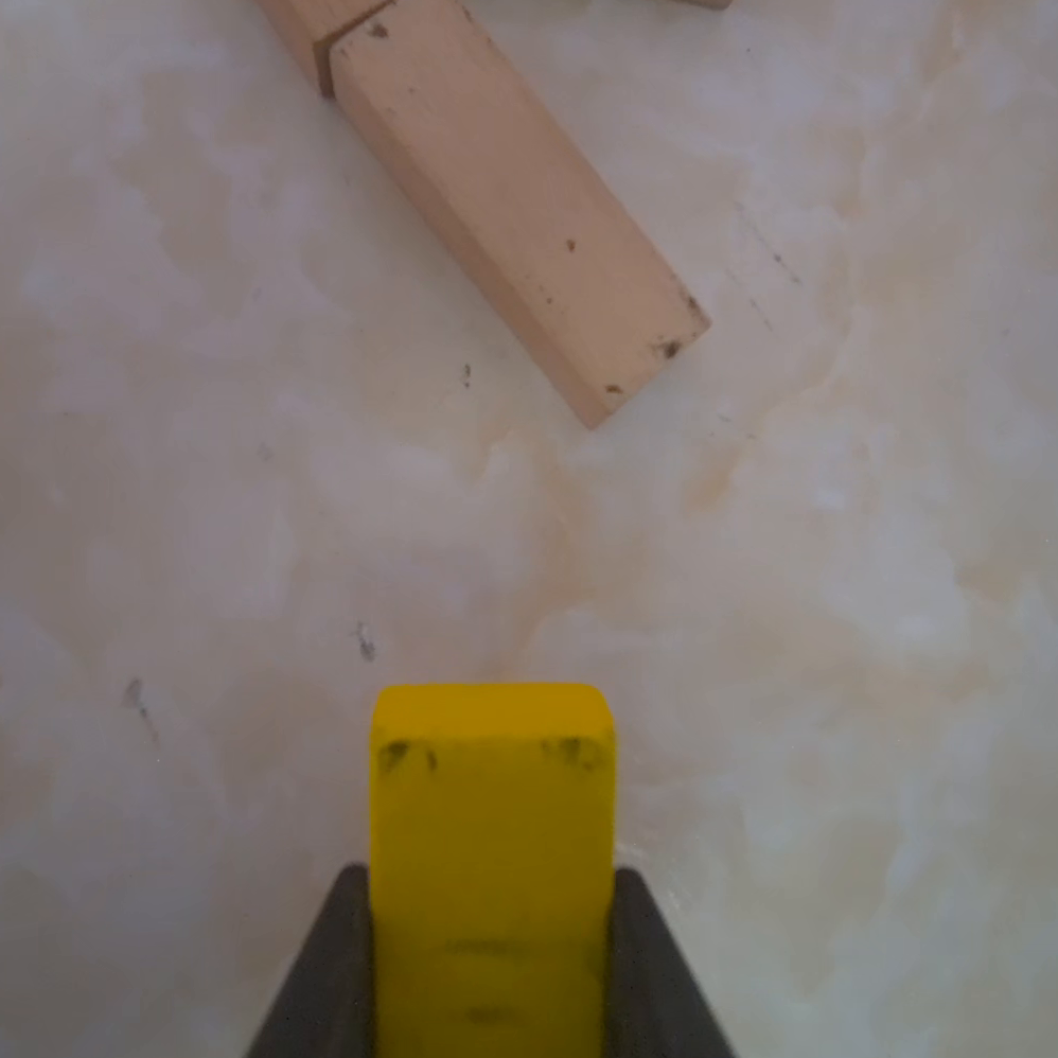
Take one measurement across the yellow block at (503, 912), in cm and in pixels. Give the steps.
Real size ≈ 2.7 cm
Endpoints: (372, 912), (607, 912)
Size in the image = 607 - 372 = 235 px
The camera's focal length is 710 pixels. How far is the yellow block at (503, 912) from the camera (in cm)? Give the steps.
Distance from the camera = focal length · real size / size in the image = 710 · 2.7 / 235 = 8.2 cm
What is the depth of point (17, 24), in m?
0.131
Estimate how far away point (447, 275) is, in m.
0.134
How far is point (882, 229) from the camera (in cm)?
14.5
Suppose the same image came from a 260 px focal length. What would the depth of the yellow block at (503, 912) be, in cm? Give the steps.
Distance from the camera = focal length · real size / size in the image = 260 · 2.7 / 235 = 3.0 cm
